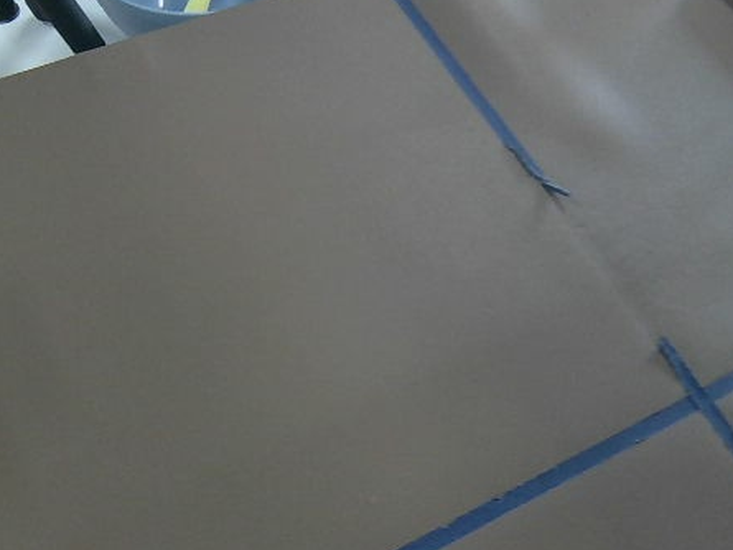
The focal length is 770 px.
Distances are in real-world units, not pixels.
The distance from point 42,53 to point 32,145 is 0.137 m.
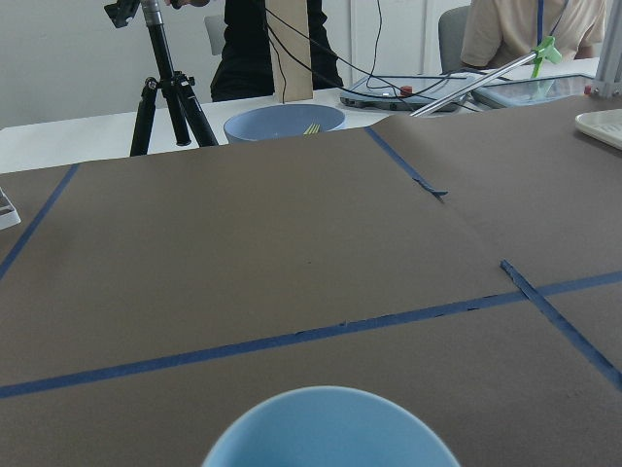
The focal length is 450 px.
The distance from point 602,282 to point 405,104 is 0.791 m.
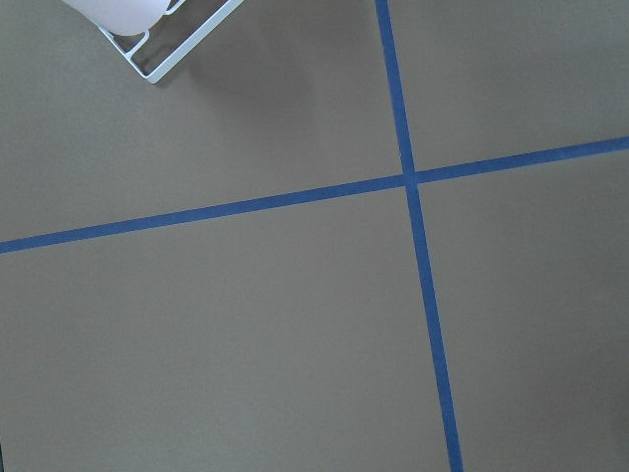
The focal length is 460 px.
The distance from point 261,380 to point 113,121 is 0.261 m.
